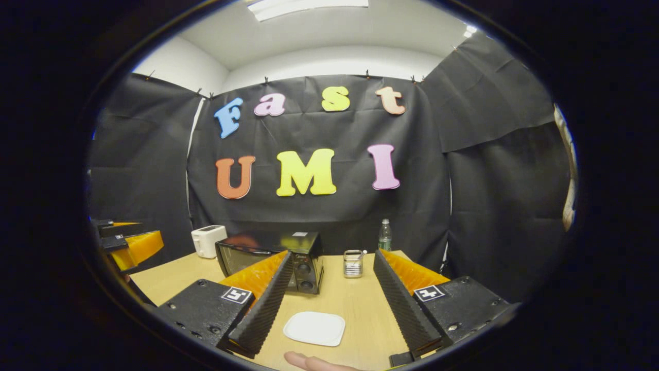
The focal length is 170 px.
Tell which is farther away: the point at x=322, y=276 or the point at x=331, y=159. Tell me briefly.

The point at x=331, y=159.

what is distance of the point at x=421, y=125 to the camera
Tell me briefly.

Roughly 93.2 centimetres.

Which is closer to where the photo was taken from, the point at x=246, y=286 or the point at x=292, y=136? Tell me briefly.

Going with the point at x=246, y=286.

